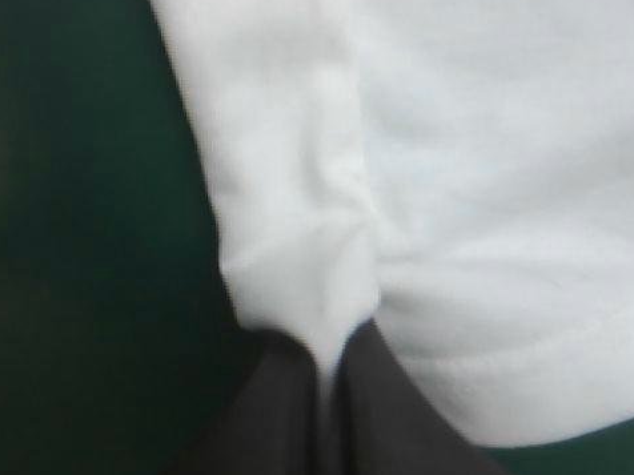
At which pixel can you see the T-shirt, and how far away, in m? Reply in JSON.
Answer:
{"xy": [303, 257], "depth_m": 0.121}

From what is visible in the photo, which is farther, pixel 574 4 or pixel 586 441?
pixel 586 441

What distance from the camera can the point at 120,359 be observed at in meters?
0.130

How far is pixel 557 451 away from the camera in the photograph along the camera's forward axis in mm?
162

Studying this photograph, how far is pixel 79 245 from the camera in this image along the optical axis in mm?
120

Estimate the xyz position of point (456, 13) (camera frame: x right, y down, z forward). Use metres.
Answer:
(0.026, -0.041, 0.119)

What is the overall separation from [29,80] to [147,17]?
0.022 metres

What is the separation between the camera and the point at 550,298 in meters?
0.143

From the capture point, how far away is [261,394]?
0.088 meters

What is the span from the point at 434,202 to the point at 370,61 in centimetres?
3.1

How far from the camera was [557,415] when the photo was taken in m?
0.152

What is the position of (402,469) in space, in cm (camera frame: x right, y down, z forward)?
(0.9, 2.4, 7.2)

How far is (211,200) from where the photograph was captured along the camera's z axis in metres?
0.121

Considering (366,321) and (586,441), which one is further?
(586,441)

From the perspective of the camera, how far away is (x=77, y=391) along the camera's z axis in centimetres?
13.1

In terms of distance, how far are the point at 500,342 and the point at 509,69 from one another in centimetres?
5.8

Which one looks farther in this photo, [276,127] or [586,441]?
[586,441]

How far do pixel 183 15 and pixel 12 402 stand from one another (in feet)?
0.261
